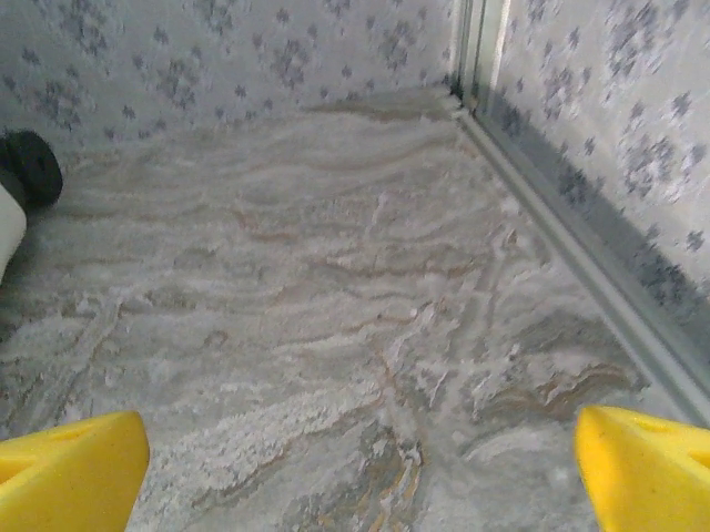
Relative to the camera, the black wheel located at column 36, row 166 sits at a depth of 351 millimetres.
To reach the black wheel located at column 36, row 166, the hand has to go left.
